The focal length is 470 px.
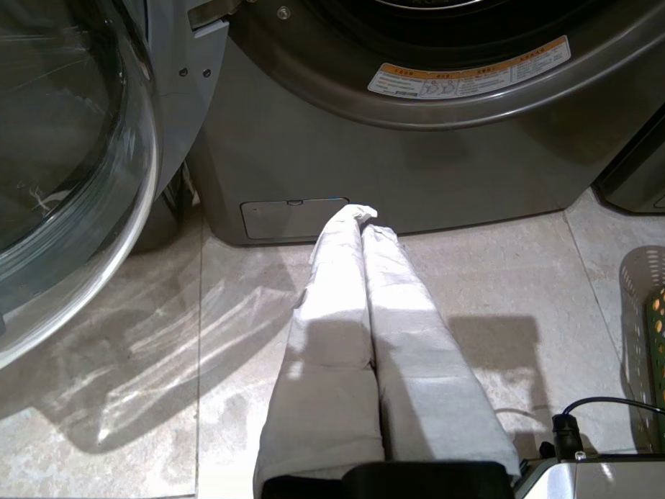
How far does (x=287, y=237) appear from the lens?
754mm

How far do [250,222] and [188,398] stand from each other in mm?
275

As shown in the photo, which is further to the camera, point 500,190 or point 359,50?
point 500,190

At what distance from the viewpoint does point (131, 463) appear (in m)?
0.627

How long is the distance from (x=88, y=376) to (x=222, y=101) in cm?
46.5

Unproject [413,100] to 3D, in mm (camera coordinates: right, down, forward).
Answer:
(93, -172, 546)

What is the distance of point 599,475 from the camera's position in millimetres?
452

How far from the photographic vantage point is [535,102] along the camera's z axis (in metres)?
0.556

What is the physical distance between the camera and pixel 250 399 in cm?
67.3

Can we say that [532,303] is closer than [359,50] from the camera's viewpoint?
No

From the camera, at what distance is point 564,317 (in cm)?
74.9

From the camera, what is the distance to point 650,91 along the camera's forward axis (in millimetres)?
576

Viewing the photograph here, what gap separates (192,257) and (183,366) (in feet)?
0.599

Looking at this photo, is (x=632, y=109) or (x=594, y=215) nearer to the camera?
(x=632, y=109)

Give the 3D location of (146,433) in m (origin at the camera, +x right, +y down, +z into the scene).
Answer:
(-0.264, 0.260, 0.646)

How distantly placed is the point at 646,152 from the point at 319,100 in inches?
21.22

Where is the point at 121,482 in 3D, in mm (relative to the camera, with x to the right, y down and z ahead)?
(-287, 315, 613)

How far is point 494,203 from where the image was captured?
735 millimetres

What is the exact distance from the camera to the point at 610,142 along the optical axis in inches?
25.92

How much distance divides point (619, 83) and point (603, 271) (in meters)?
0.348

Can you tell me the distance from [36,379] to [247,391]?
1.043 feet
